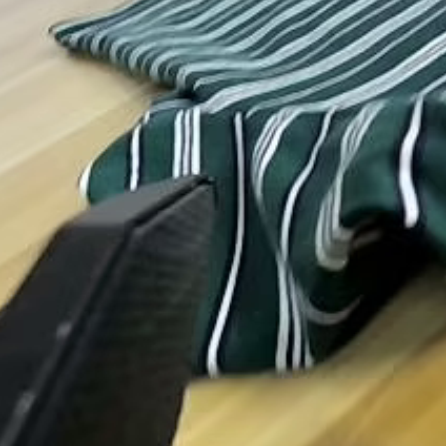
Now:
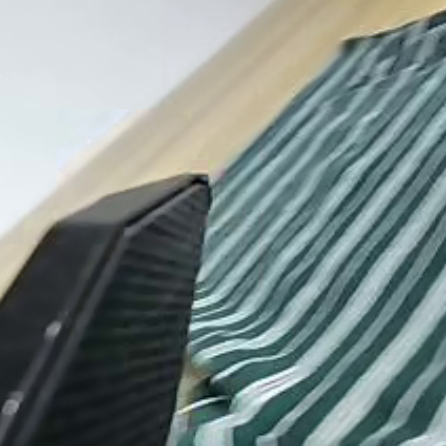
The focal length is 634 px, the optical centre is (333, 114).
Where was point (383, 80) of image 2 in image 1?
out of view
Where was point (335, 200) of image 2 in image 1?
out of view
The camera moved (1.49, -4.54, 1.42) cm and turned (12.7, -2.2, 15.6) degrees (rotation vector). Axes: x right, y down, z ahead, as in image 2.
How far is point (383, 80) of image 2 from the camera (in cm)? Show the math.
Match in image 1: out of view, so can't triangulate
Depth by eye ~ 43.4 cm
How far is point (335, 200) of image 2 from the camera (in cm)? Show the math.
Match in image 1: out of view, so can't triangulate
Depth by eye ~ 33.5 cm
